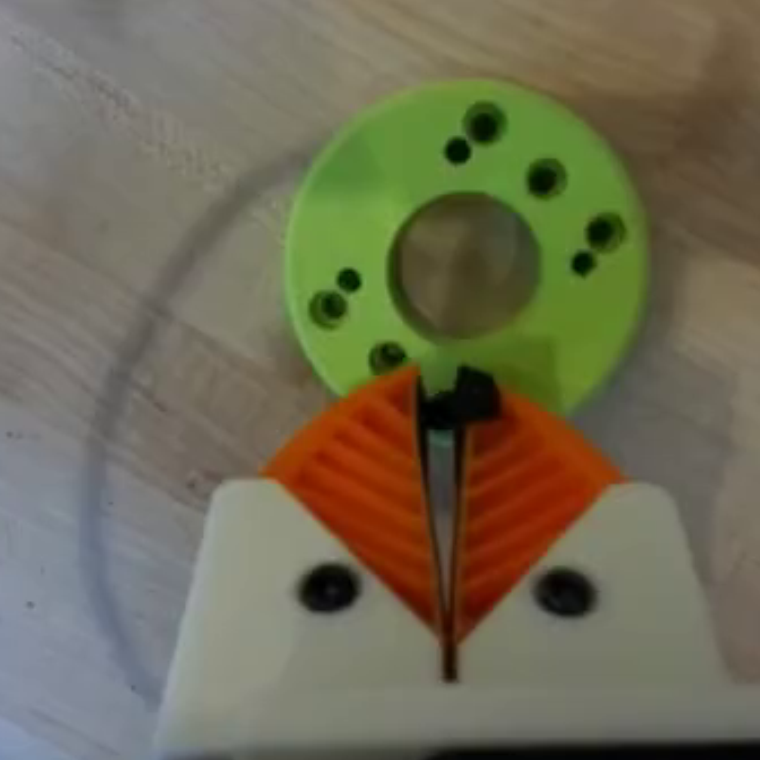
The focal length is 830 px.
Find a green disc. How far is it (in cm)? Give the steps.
Position in the image: (462, 139)
Endpoints: (291, 226), (644, 256)
Apparent size = √((644 - 291)² + (256 - 226)²) = 354 px
True size ≈ 8.5 cm
Distance from the camera = focal length · true size / apparent size = 830 · 8.5 / 354 = 19.9 cm
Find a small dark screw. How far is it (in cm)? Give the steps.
Position in the image: (326, 593)
Endpoints: (299, 588), (358, 588)
Apparent size = 358 - 299 = 59 px
True size ≈ 1.0 cm
Distance from the camera = focal length · true size / apparent size = 830 · 1.0 / 59 = 14.1 cm
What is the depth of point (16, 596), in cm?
23.8
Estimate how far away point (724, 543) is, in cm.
23.2
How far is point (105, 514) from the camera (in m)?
0.232
